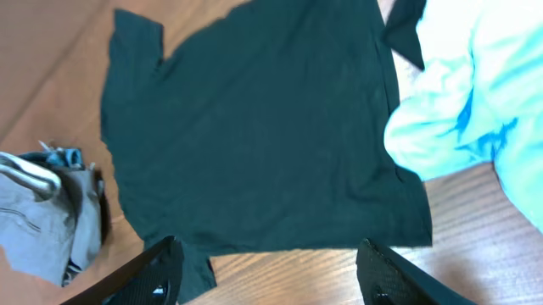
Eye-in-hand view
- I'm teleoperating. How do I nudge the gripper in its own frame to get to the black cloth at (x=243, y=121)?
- 1.6 inches to the left, 2.5 inches down and 13.1 inches forward
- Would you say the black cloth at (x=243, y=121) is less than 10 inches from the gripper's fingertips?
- no
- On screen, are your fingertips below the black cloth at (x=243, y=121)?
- yes
